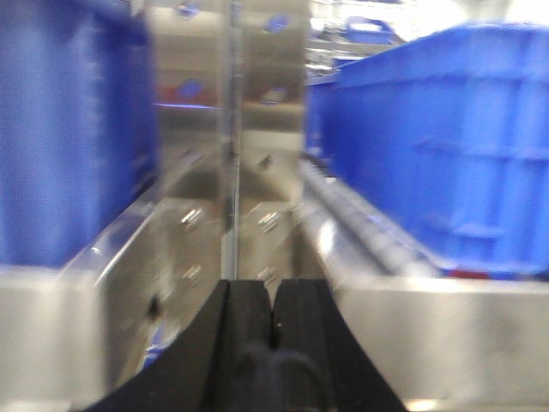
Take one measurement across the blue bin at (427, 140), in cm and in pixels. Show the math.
Real size ≈ 15.6 cm
Edge pixels: (427, 36), (427, 247)
Size in the image = 247 - 36 = 211 px
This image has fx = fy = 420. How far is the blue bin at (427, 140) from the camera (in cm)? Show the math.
Depth = focal length × real size / size in the image = 420 × 15.6 / 211 = 31.1 cm
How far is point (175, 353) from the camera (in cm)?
7.9
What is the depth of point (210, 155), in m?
0.300
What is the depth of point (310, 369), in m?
0.074
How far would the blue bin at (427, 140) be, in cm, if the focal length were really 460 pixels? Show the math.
Depth = focal length × real size / size in the image = 460 × 15.6 / 211 = 34.0 cm
